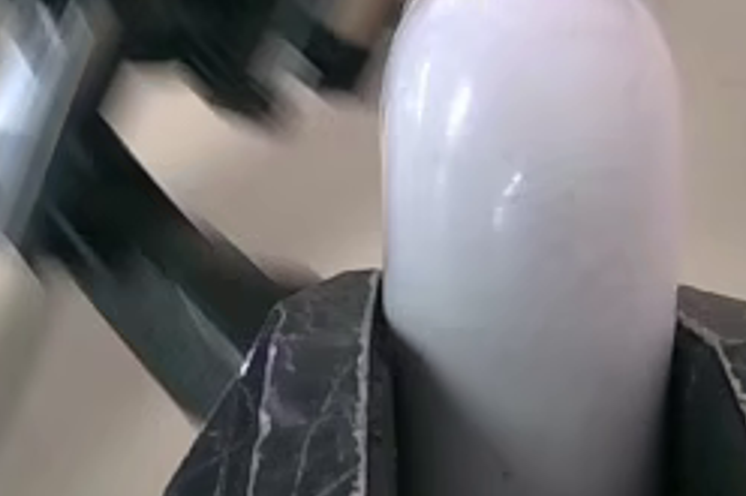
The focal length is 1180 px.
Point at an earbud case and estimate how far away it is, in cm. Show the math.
Pixel: (530, 278)
Edge pixels: (383, 296), (675, 296)
Size in the image = 675 − 383 = 292 px
Real size ≈ 2.0 cm
Depth = focal length × real size ÷ size in the image = 1180 × 2.0 ÷ 292 = 8.1 cm
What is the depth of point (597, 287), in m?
0.076
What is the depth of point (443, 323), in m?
0.077
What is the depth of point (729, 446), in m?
0.071
